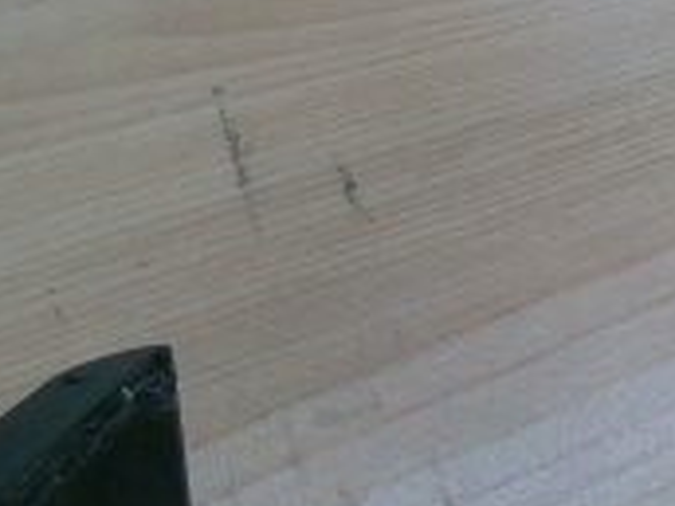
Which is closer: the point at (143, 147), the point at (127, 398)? point at (127, 398)
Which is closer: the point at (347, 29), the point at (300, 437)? point at (300, 437)
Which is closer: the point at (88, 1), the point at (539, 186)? point at (539, 186)
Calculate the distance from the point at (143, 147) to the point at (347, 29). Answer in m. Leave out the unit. 0.054
